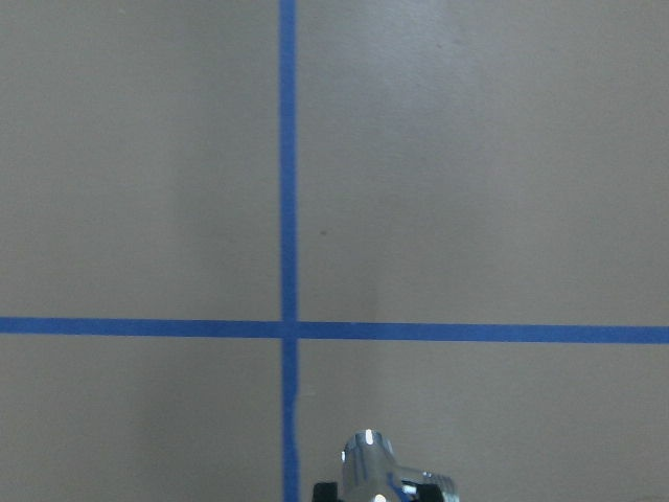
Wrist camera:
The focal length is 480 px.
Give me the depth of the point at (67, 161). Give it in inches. 11.4
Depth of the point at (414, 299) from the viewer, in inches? 11.1
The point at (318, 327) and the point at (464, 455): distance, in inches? 4.4
